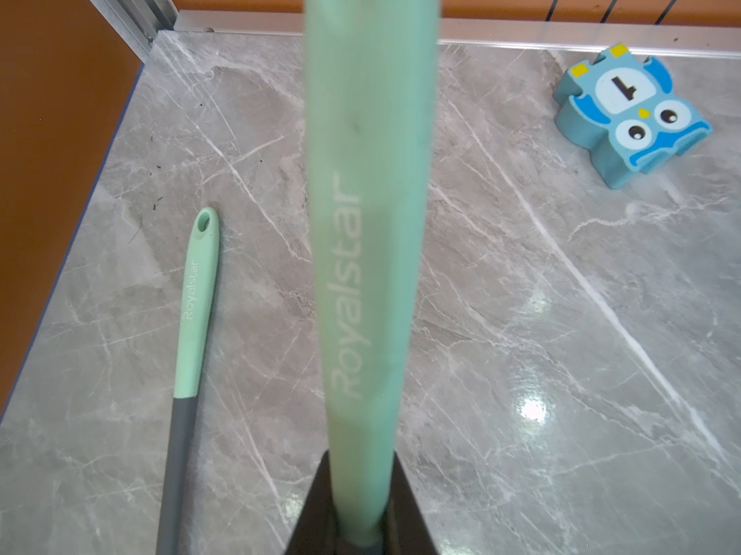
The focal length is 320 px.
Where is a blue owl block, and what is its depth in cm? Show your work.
Location: (623, 115)
Edge pixels: (583, 61), (662, 163)
Size in the image = sqrt((662 - 583)^2 + (163 - 61)^2) = 129 px
Real size: about 7.0 cm
Depth = focal length * real size / size in the image = 320 * 7.0 / 129 = 17.4 cm
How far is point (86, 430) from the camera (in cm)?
19.3
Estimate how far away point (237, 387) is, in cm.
18.8
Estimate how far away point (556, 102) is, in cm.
20.3
